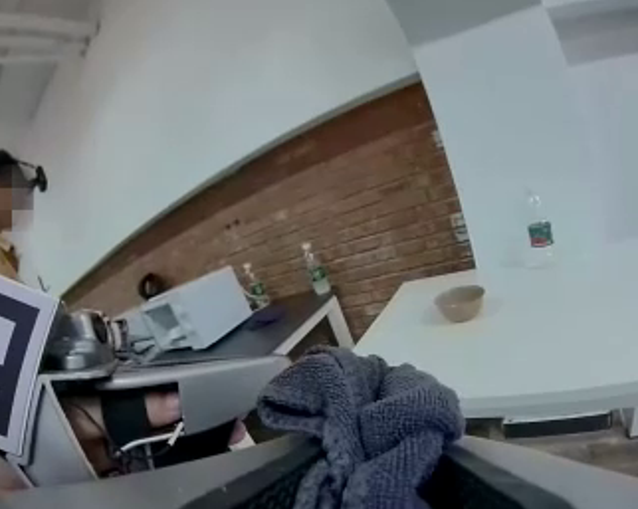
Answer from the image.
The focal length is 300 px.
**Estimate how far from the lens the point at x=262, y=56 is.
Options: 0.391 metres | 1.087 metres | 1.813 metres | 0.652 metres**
1.087 metres

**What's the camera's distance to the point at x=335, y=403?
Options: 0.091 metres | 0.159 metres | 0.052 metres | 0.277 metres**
0.091 metres

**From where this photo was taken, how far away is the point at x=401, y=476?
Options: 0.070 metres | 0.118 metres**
0.070 metres

